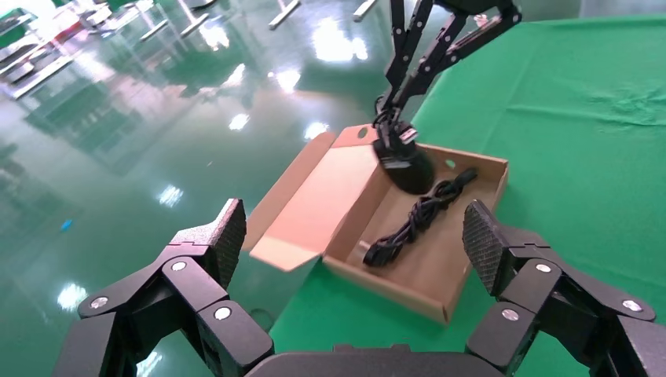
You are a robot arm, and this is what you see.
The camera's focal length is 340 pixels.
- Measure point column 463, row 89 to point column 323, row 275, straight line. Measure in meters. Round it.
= 0.47
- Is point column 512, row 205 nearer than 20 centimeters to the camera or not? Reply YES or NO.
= NO
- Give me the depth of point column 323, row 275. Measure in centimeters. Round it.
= 53
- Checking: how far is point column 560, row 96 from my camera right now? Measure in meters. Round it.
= 0.60
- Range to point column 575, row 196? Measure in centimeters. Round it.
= 47
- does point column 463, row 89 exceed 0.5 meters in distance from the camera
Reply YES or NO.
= YES
